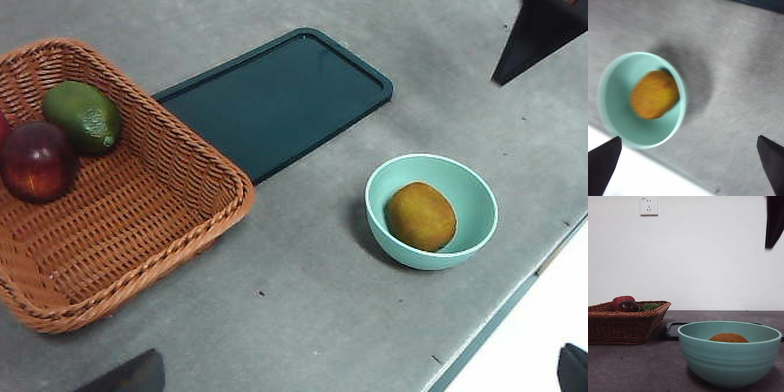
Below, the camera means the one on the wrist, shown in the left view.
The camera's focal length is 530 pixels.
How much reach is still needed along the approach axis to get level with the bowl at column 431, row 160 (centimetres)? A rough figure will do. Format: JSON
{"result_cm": 40}
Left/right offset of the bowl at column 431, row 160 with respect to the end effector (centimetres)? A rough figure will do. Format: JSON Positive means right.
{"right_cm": 6}
